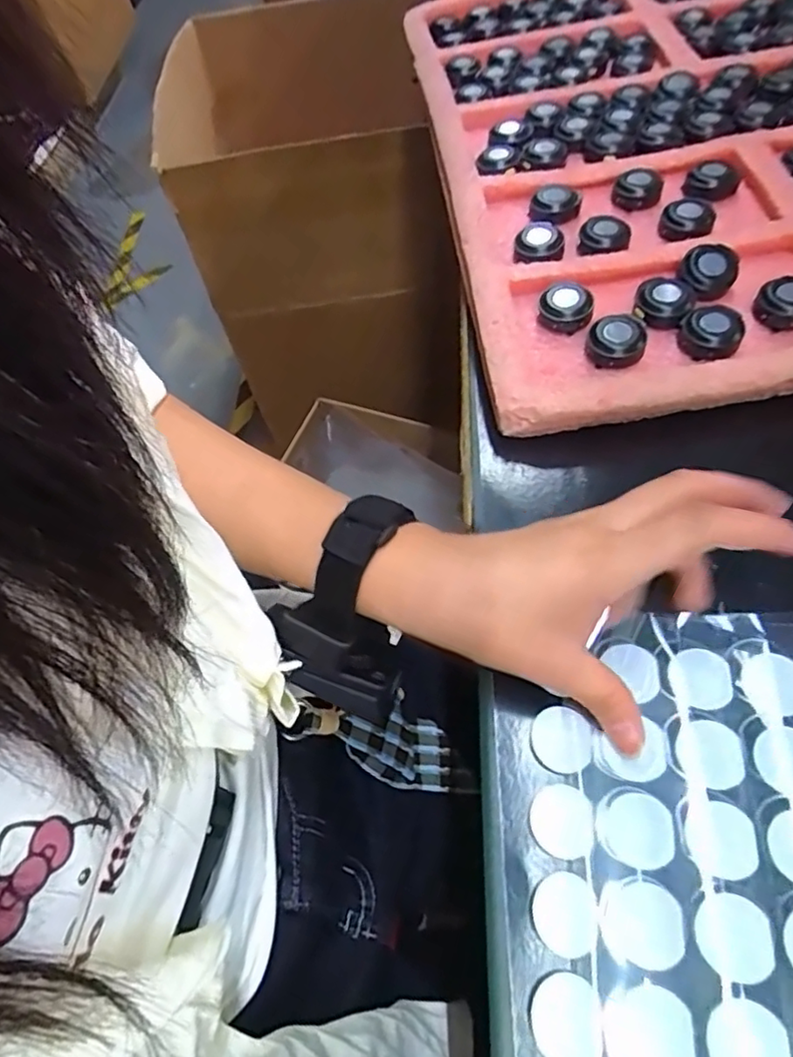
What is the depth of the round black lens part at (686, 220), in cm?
35.1
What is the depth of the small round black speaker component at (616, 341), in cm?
31.8
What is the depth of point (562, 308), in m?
0.327
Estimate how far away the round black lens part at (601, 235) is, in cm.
35.2
